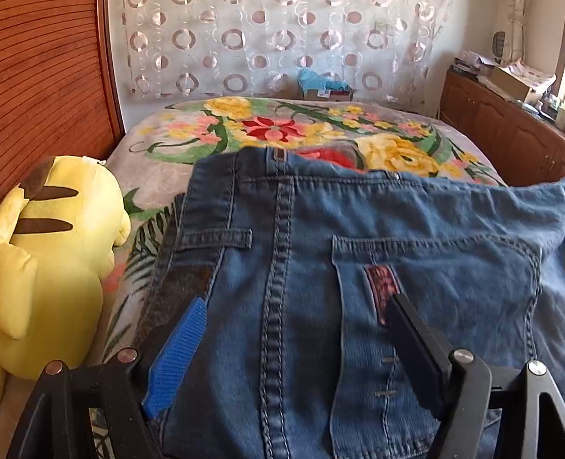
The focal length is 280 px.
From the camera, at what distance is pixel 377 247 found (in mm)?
173

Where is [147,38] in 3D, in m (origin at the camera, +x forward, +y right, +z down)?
(1.328, -0.861, -1.189)

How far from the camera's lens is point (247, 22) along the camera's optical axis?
1362 mm

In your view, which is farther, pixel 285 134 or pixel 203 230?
pixel 285 134

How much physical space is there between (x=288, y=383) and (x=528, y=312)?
0.570ft

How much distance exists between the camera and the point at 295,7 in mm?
1322

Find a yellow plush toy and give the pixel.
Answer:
(42, 268)

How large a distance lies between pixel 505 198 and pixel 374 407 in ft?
0.71

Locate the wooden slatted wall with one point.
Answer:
(19,72)

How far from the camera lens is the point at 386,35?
56.02 inches

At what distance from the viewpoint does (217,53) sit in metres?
1.48

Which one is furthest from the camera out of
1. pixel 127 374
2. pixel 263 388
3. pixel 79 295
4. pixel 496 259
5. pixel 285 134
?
pixel 285 134

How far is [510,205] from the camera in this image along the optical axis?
0.645 feet

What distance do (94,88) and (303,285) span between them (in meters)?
0.94

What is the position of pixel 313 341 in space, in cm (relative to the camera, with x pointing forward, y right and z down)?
(13.7, 1.6, 5.7)

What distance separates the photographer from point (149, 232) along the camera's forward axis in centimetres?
21.2

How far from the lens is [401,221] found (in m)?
0.18

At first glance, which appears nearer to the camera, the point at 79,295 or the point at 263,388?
the point at 263,388

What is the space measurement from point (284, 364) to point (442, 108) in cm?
223.1
